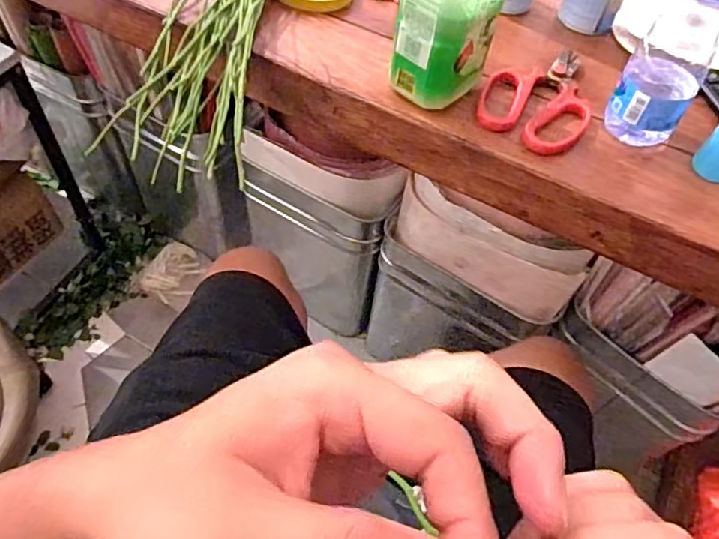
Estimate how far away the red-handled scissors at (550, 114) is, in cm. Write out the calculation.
Edge pixels: (474, 110), (591, 110)
True span parallel to the image plane: about 12.0 cm
Apparent span = 591 - 474 = 117 px
Focal length: about 570 px
Distance = focal length * true span / apparent span = 570 * 12.0 / 117 = 58.5 cm
